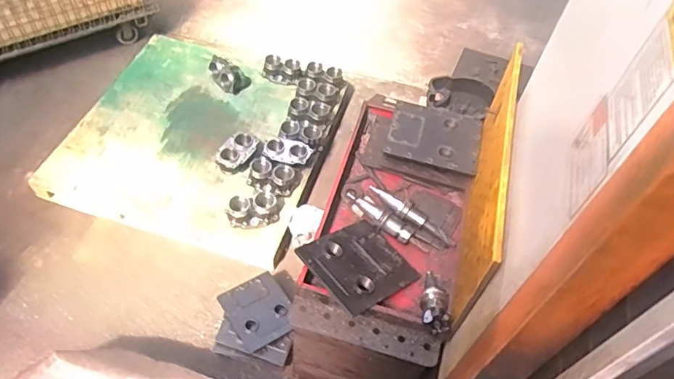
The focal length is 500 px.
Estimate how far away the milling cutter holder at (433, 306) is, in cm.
115.5
